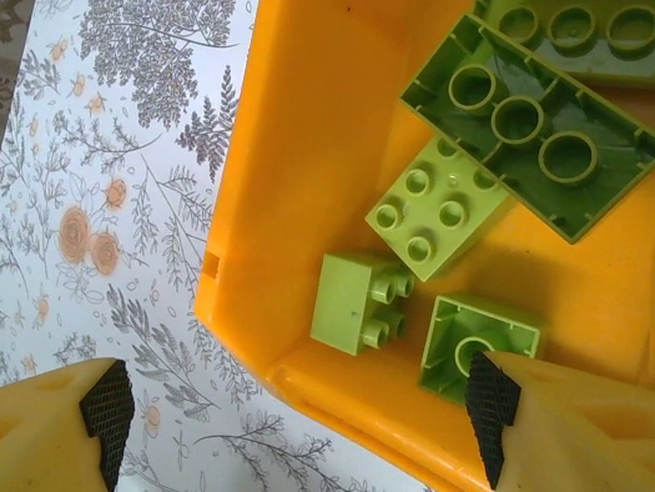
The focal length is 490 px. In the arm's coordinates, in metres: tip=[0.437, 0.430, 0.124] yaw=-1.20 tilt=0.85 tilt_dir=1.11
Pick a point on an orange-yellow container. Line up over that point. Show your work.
Orange-yellow container: pixel (265, 205)
Going straight down, the gripper lands at: (446, 330)
Error right in the picture ~ -0.037 m
Error up in the picture ~ 0.040 m
Picture right, in the arm's axes = (cos(yaw), sin(yaw)) = (cos(-1.20), sin(-1.20)) = (0.362, -0.932)
Picture up, in the arm's axes = (-sin(yaw), cos(yaw)) = (0.932, 0.362)
Move = error right * picture right + error up * picture up = -0.037 * (0.362, -0.932) + 0.040 * (0.932, 0.362) = (0.024, 0.049) m
New position = tip + move = (0.437, 0.430) + (0.024, 0.049) = (0.461, 0.479) m
Distance to move = sqrt(0.024**2 + 0.049**2) = 0.055 m
Lined up before the move (within 0.02 m)? 0.055 >= 0.02, so no
